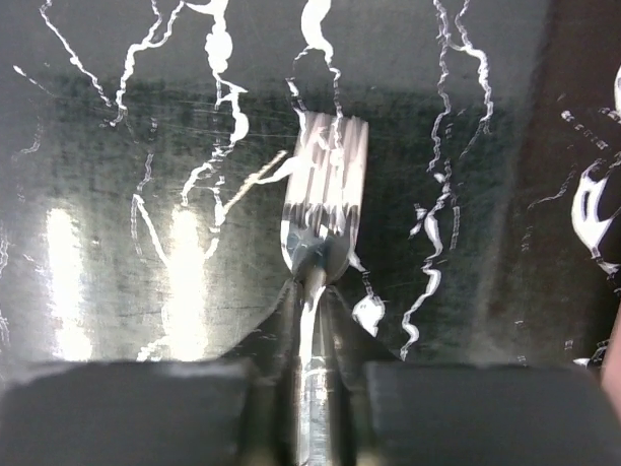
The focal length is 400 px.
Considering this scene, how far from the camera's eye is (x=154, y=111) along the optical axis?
141 mm

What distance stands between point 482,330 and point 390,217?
0.057m

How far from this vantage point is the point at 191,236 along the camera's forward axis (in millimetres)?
151

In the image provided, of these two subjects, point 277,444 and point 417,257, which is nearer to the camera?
point 277,444

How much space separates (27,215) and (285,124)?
10.7 cm

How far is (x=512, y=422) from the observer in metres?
0.031

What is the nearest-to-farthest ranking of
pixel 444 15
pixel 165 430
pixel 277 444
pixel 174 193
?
1. pixel 165 430
2. pixel 277 444
3. pixel 444 15
4. pixel 174 193

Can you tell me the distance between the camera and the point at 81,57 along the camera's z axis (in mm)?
139

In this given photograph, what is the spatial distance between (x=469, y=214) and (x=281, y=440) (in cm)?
10.3

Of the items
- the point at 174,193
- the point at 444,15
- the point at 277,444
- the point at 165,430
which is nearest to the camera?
the point at 165,430

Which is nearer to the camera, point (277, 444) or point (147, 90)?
point (277, 444)

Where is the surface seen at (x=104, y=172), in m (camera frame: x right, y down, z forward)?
(-0.077, -0.023, 0.148)

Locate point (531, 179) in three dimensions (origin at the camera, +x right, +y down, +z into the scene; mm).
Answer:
(76, -19, 135)

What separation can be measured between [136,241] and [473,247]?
0.126 m

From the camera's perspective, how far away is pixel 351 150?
5.27 inches

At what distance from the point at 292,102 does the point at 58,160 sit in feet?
0.297

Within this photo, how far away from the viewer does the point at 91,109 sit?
14.3 cm

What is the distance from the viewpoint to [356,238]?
0.136 meters

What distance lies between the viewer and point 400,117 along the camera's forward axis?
0.441 feet

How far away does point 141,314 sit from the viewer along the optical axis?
0.527ft

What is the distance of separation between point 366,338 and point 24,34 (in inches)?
6.03

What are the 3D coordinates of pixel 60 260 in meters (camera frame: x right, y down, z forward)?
(-0.099, 0.011, 0.158)
